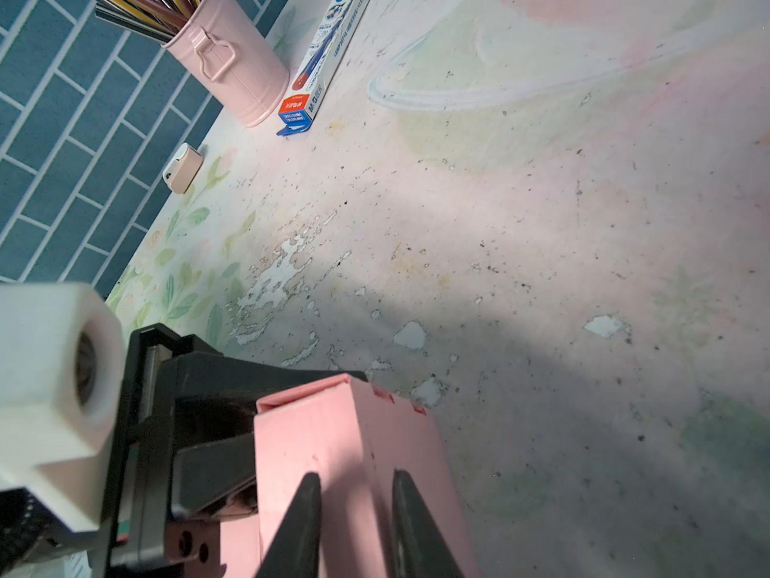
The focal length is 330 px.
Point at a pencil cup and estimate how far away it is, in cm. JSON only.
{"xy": [221, 49], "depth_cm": 35.8}
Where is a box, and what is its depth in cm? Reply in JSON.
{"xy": [304, 95], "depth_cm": 35.8}
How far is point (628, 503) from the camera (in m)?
0.136
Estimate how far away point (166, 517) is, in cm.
11.1
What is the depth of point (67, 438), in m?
0.070
